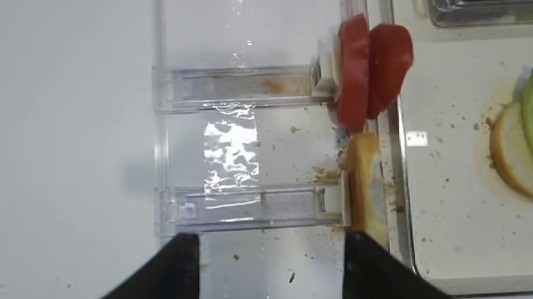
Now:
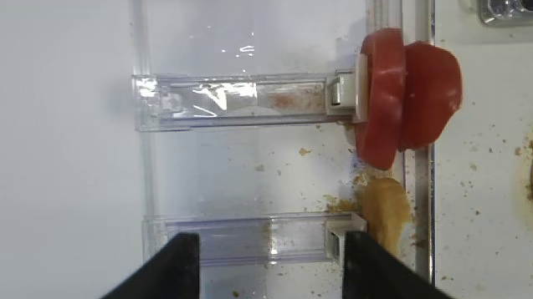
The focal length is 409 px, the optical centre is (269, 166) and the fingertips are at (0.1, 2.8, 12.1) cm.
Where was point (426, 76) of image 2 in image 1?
[386, 46]
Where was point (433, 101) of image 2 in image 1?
[391, 64]
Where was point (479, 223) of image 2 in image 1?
[450, 189]
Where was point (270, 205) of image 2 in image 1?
[267, 175]
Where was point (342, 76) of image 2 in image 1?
[321, 55]
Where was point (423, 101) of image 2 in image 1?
[385, 65]
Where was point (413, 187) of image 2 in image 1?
[390, 159]
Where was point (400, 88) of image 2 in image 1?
[366, 57]
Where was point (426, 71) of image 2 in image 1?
[385, 42]
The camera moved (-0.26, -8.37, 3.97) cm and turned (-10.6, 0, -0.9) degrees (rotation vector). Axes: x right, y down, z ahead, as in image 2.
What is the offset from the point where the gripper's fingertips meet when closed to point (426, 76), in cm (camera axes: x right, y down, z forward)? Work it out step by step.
Same point in image 1: (386, 46)
Lens distortion: small
Without the rotation = (386, 46) rotated by (10.6, 0, 0.9) degrees = (398, -40)
Parallax in y = -40 - 76 = -116 px
Pixels from centre = -40 - 166 = -206 px
Depth = (focal length * move down - pixels from centre * move ahead) / parallax = (409 * (-8.37) - (-206) * 3.97) / (-116) = (-3423.33 - (-817.82)) / (-116) = -2605.51 / (-116) = 22.5 cm
Right of the camera = (x - centre x) * depth / focal length = (426 - 269) * 22.5 / 409 = 8.6 cm
Down from the camera = (y - centre y) * depth / focal length = (76 - 166) * 22.5 / 409 = -5.0 cm
From the fingertips = (right, down, depth) - fingertips = (8.6, -5.0, 22.5) - (0.1, 2.8, 12.1) = (8.5, -7.8, 10.4) cm
Would closing now pinch that exact spot? no
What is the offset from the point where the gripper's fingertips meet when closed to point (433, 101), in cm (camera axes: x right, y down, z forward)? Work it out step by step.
Same point in image 1: (391, 64)
Lens distortion: small
Without the rotation = (391, 64) rotated by (10.6, 0, 0.9) degrees = (401, -19)
Parallax in y = -19 - 101 = -120 px
Pixels from centre = -19 - 166 = -185 px
Depth = (focal length * move down - pixels from centre * move ahead) / parallax = (409 * (-8.37) - (-185) * 3.97) / (-120) = (-3423.33 - (-734.45)) / (-120) = -2688.88 / (-120) = 22.4 cm
Right of the camera = (x - centre x) * depth / focal length = (433 - 269) * 22.4 / 409 = 9.0 cm
Down from the camera = (y - centre y) * depth / focal length = (101 - 166) * 22.4 / 409 = -3.6 cm
From the fingertips = (right, down, depth) - fingertips = (9.0, -3.6, 22.4) - (0.1, 2.8, 12.1) = (8.9, -6.4, 10.3) cm
Would closing now pinch that exact spot? no
